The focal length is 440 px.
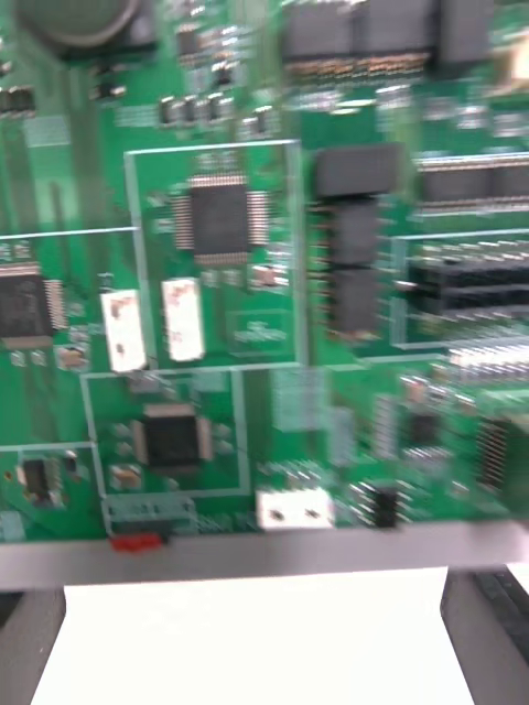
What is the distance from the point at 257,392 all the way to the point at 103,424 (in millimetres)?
27

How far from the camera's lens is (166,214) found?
6.6 cm

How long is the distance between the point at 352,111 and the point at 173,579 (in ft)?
0.285

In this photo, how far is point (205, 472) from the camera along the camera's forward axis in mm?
77

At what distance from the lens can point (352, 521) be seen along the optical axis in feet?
0.261

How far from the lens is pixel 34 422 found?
7.5cm

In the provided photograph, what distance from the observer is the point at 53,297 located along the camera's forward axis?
0.069m

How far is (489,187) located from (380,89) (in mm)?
21

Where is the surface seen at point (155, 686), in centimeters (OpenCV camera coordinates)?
(-6.4, 20.9, 26.9)

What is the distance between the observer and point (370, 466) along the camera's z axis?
3.01 inches

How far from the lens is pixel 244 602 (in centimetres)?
25.4

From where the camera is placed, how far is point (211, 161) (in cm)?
6.4

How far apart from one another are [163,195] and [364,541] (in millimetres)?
70

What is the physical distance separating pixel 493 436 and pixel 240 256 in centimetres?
5.3

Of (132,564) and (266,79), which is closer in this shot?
(266,79)

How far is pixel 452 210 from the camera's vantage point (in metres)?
0.065

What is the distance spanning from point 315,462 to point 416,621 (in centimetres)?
24.4

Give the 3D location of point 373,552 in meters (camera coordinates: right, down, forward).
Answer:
(0.022, 0.038, 0.081)

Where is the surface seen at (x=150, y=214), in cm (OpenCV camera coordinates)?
(-1.6, -2.1, 6.6)
